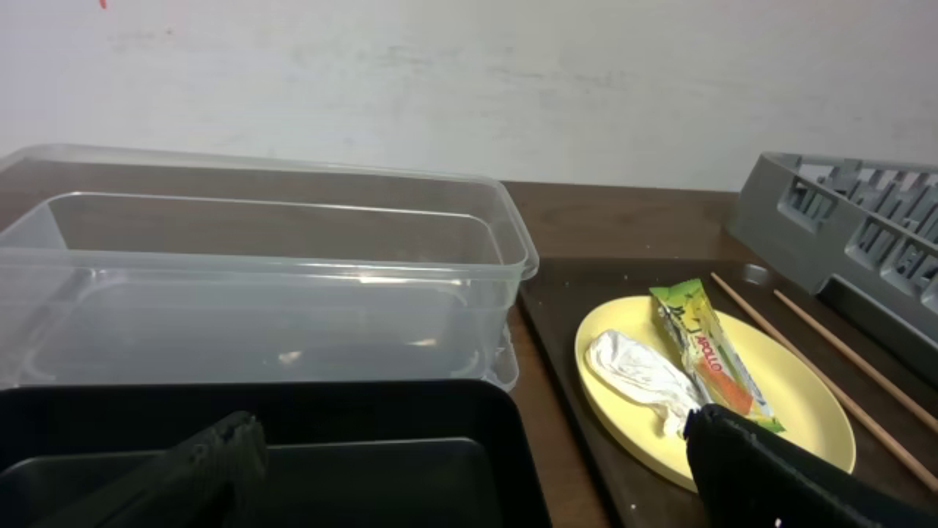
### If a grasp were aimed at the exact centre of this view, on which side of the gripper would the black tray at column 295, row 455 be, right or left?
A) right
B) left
B) left

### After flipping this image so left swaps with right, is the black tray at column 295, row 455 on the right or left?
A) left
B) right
B) right

